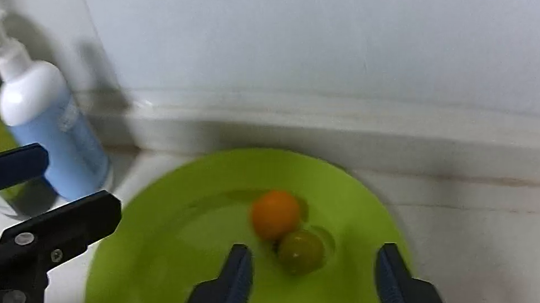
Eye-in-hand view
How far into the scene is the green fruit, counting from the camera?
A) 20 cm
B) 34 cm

A)

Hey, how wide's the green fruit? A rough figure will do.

3 cm

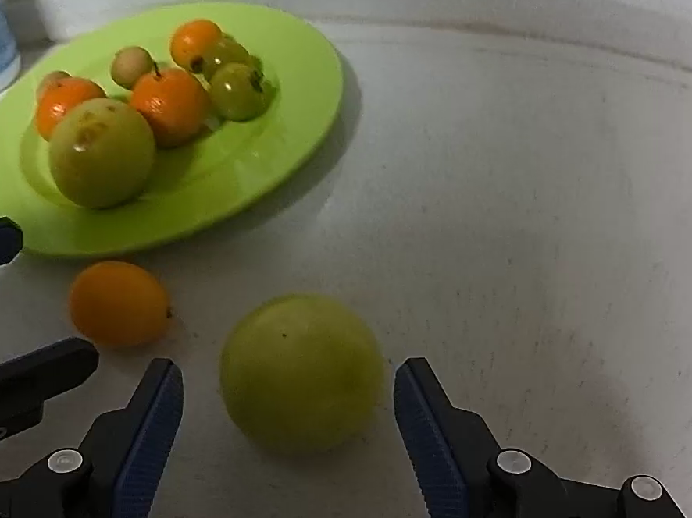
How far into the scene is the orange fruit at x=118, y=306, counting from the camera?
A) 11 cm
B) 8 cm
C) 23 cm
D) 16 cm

D)

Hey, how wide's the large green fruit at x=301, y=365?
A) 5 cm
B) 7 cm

A)

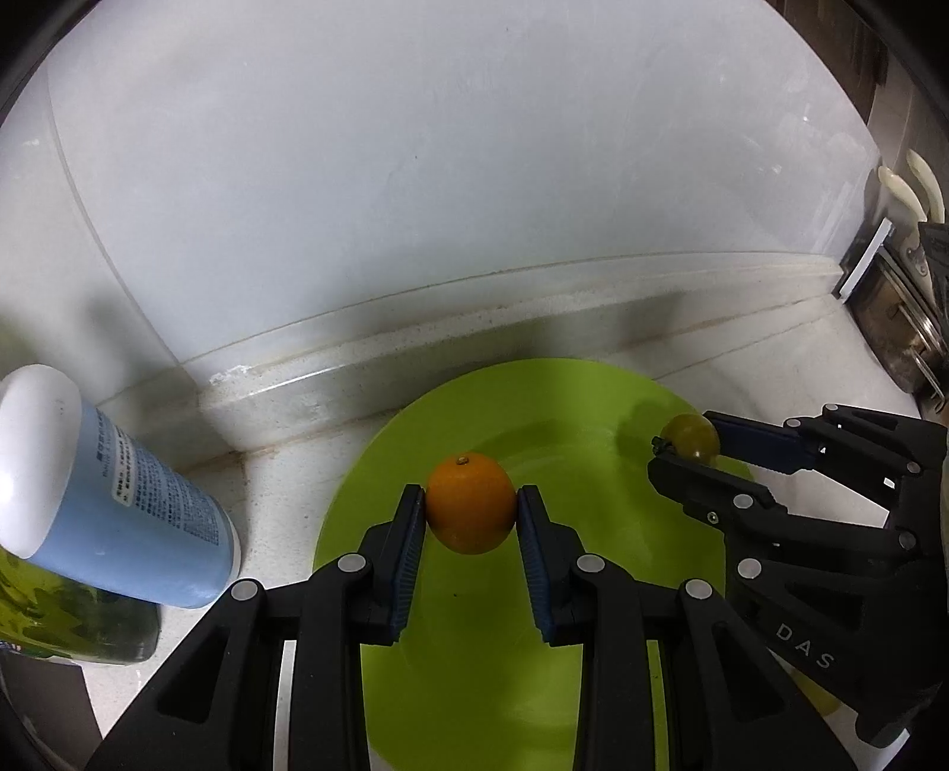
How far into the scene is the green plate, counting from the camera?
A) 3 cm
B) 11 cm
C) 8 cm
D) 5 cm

B)

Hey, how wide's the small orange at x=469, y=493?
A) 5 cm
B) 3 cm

B)

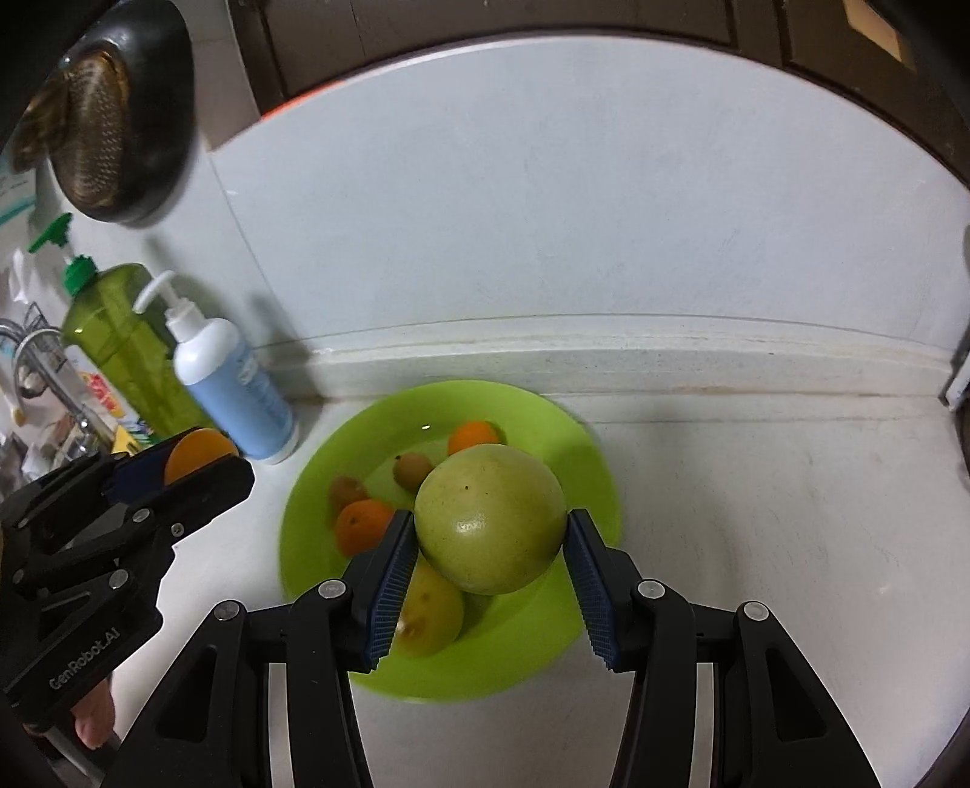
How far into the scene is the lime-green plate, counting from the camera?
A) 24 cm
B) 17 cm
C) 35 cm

B)

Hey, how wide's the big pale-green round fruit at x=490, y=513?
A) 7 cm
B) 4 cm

B)

